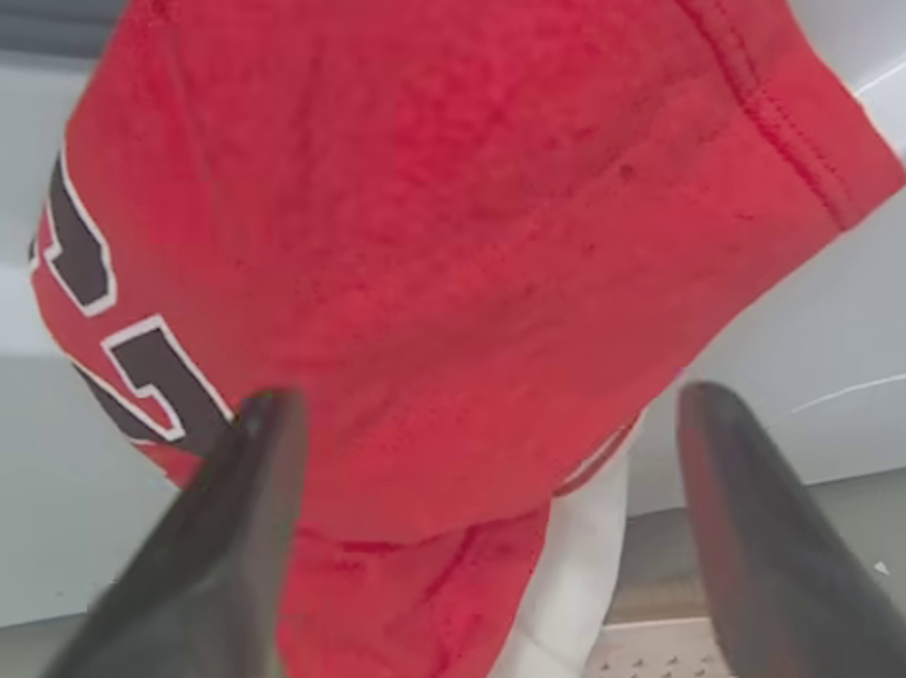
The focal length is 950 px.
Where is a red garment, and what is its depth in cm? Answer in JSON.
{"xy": [472, 138], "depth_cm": 16.3}
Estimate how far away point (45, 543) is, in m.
0.350
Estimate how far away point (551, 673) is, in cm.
29.6
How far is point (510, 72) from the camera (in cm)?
15.8
